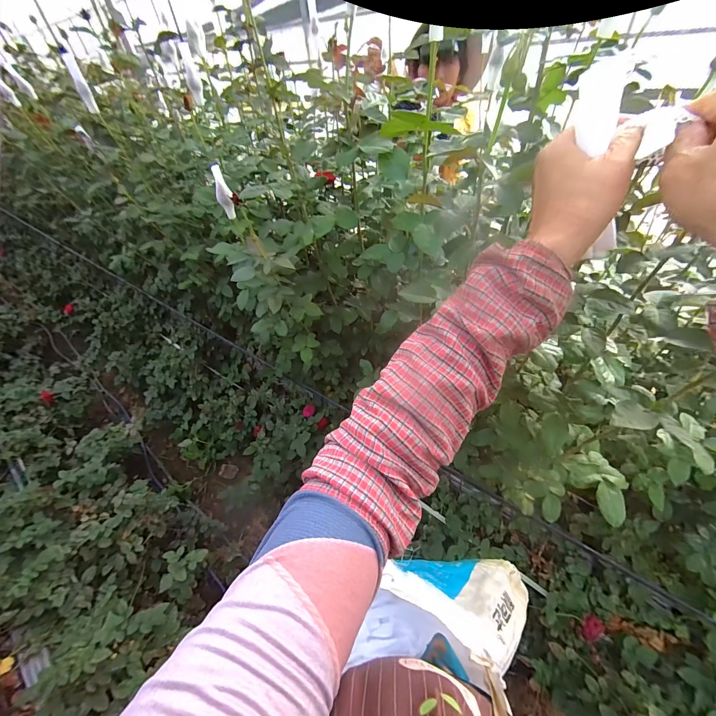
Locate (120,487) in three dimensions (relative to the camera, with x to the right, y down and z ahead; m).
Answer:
(-0.964, 0.525, 1.292)

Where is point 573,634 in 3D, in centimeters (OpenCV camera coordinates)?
(59.1, 75.7, 87.2)

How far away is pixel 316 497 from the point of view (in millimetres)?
240

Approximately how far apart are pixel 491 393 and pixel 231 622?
0.250 metres

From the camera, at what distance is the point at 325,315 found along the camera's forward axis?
0.897 meters

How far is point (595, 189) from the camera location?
25.2 cm

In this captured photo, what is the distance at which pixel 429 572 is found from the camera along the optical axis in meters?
0.550

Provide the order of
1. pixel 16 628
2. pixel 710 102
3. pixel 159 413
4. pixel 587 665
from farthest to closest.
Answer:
1. pixel 159 413
2. pixel 16 628
3. pixel 587 665
4. pixel 710 102

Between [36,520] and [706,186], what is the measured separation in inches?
72.71

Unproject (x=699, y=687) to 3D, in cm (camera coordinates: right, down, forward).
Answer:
(80.2, 77.3, 74.8)

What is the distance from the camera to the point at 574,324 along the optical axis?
1.270 feet

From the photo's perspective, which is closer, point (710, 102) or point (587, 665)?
point (710, 102)

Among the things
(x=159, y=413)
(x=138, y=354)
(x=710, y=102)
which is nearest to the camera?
(x=710, y=102)

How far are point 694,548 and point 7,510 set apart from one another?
1975mm

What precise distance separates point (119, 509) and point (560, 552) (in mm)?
1503

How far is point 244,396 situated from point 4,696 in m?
1.095

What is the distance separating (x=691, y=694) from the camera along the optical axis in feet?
2.449

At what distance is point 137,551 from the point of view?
3.822 feet

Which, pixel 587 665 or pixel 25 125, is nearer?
pixel 587 665

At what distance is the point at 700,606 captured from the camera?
769mm

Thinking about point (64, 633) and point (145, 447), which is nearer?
point (64, 633)

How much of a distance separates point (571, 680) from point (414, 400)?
3.486ft

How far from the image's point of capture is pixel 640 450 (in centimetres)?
58.0
